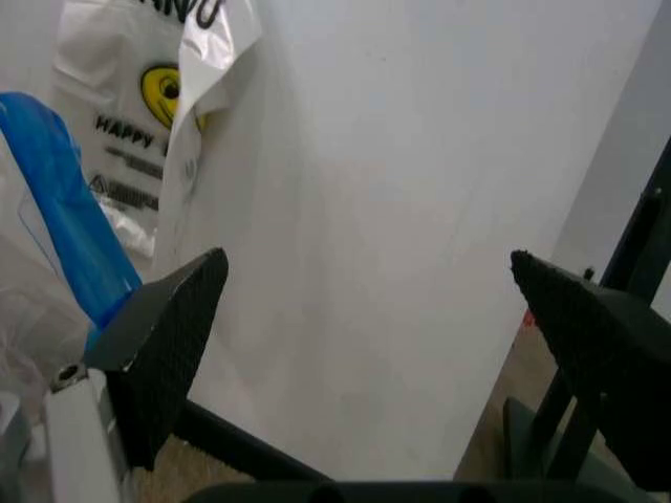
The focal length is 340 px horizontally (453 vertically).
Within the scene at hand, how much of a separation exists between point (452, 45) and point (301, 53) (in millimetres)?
179

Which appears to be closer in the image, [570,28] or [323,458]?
[570,28]

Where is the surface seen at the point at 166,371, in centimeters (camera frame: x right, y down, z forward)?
(-4.0, 2.1, 8.2)

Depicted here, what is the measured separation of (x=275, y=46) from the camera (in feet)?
1.363

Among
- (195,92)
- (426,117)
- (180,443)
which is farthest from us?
(180,443)

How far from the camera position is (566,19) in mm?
380

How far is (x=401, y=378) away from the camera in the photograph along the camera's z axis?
0.470 metres

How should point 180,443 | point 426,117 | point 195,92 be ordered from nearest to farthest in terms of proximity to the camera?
point 195,92 → point 426,117 → point 180,443

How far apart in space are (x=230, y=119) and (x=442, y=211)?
0.285 metres

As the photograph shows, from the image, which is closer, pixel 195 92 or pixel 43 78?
pixel 195 92

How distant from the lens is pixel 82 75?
1.375 feet

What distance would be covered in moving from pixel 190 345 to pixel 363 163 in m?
0.357

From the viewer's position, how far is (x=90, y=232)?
210 mm

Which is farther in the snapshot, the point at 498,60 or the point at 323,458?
the point at 323,458

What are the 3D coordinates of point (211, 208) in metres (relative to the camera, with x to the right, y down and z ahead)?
(-0.163, -0.048, 0.457)

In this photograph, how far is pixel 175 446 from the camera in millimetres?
503

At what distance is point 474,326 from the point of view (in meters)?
0.448

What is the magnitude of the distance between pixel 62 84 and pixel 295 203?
31.1 centimetres

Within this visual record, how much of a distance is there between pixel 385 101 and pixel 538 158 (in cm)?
19.2

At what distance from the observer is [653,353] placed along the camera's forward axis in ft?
0.242

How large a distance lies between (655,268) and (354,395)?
23.30 inches

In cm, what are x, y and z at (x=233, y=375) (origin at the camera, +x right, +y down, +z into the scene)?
(-14.4, 13.1, 49.4)

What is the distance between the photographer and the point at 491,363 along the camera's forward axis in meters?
0.455
